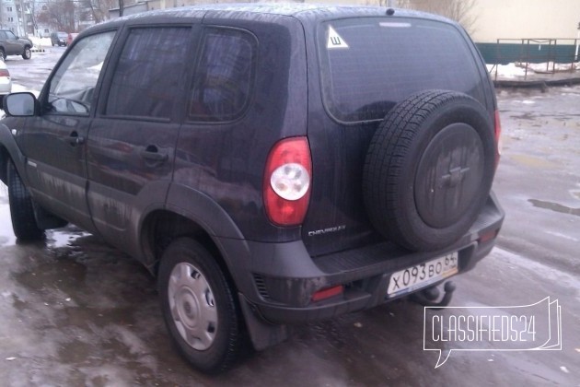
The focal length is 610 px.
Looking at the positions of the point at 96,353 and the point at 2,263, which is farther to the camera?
the point at 2,263

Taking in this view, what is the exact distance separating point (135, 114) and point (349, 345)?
6.09ft

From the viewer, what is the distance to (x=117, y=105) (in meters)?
3.71

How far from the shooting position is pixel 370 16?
321 centimetres

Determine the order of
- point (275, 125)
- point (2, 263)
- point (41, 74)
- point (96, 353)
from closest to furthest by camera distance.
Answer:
point (275, 125), point (96, 353), point (2, 263), point (41, 74)

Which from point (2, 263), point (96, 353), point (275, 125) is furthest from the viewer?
point (2, 263)

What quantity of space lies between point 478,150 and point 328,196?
2.81ft

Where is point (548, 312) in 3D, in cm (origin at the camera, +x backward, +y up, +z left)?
(-416, -81, -176)

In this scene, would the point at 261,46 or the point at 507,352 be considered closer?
the point at 261,46

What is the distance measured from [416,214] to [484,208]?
3.29 ft

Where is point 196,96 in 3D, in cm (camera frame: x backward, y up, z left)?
(-316, 50, 48)

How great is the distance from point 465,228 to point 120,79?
7.25 feet

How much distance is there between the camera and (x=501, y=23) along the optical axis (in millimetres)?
27375

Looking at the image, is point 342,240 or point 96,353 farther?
point 96,353

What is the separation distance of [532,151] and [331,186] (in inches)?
319

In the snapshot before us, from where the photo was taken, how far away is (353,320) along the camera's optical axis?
157 inches

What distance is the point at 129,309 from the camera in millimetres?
4125

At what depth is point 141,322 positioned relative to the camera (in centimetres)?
393

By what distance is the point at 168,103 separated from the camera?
332 cm

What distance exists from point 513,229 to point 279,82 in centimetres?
391

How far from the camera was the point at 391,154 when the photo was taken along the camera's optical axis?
2807mm

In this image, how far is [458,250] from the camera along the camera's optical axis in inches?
133

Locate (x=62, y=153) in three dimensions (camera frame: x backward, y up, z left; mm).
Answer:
(-4215, 276, 1572)
